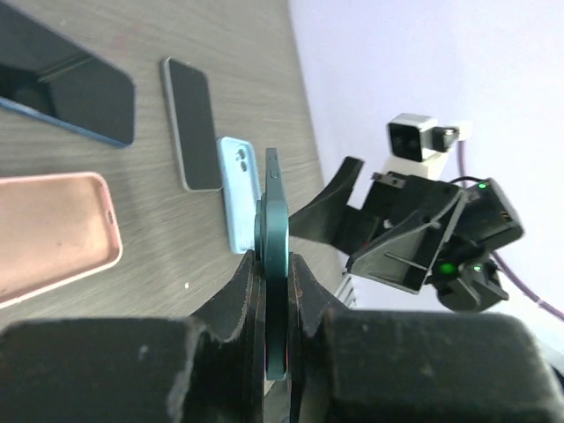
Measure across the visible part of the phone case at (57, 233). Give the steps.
Real span: about 8.0 cm
Endpoints: (53, 174), (61, 285)
Apparent span = sqrt((61 - 53)^2 + (285 - 174)^2) = 111 px
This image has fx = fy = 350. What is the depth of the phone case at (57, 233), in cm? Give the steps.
Depth = focal length * real span / apparent span = 350 * 8.0 / 111 = 25.2 cm
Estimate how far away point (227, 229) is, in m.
0.433
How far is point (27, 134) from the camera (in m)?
0.238
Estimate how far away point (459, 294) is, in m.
0.383
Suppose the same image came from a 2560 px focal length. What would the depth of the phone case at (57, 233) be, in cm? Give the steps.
Depth = focal length * real span / apparent span = 2560 * 8.0 / 111 = 184.5 cm
